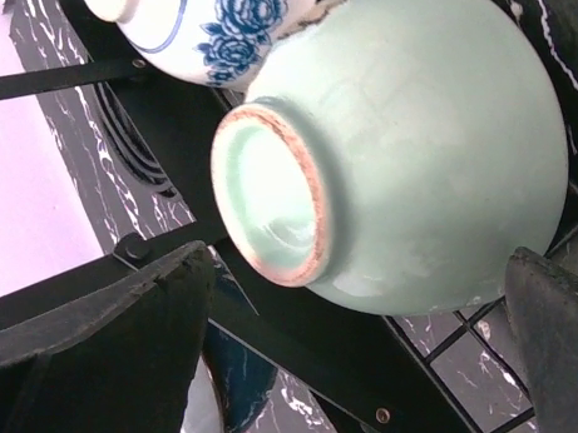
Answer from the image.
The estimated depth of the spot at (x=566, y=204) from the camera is 7 in.
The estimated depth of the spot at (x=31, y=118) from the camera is 24 in.
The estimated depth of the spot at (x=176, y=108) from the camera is 10 in.
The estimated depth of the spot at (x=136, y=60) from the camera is 10 in.
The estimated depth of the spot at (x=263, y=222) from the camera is 6 in.
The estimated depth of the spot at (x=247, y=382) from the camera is 12 in.
